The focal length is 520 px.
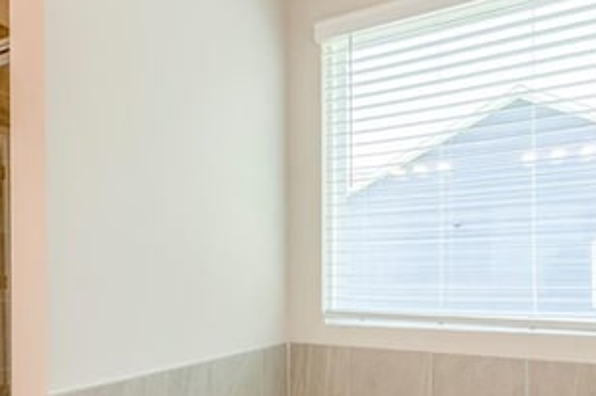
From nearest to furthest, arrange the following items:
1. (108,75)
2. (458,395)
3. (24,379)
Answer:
(24,379) < (108,75) < (458,395)

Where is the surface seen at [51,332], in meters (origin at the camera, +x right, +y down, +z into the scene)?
(-0.56, 0.30, 1.11)

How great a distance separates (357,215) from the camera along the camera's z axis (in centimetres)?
209

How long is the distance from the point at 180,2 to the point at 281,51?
64 cm

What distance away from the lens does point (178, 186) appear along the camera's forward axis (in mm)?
1564

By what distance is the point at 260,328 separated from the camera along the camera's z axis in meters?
1.93

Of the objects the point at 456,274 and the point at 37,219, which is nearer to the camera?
the point at 37,219

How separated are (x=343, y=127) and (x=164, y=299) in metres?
1.06

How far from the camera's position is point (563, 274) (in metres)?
1.72

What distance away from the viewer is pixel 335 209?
84.2 inches

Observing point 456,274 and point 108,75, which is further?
point 456,274

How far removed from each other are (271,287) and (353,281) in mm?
324

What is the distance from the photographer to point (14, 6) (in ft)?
3.99

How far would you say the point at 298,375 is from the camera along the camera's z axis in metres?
2.07

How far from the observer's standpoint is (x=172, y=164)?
1.55m

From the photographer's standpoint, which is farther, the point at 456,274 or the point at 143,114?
the point at 456,274

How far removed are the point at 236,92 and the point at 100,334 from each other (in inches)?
39.6

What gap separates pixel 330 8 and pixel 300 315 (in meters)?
1.24

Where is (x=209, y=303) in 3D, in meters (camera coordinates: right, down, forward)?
(-0.29, 0.35, 1.66)

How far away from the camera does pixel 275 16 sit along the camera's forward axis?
2.21 meters

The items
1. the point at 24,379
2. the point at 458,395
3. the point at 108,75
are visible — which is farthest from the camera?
the point at 458,395

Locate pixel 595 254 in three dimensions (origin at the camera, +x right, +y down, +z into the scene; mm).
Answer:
(918, 189, 1687)

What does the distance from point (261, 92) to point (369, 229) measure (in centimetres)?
67
